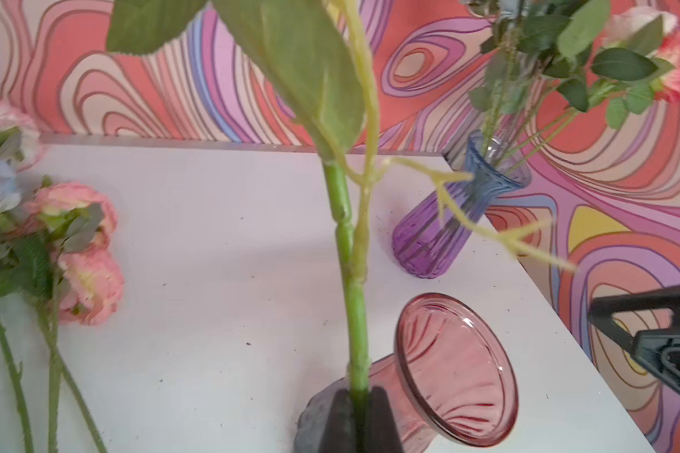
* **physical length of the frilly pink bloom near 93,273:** 68 millimeters.
